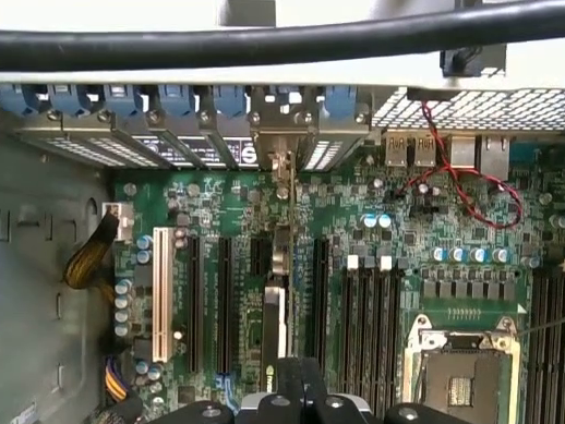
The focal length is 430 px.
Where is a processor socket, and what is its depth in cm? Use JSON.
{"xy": [461, 380], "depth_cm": 28.1}
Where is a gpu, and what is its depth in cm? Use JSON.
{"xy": [279, 301], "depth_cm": 21.4}
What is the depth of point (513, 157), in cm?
26.9
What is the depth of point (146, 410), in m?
0.29
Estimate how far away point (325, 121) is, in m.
0.17
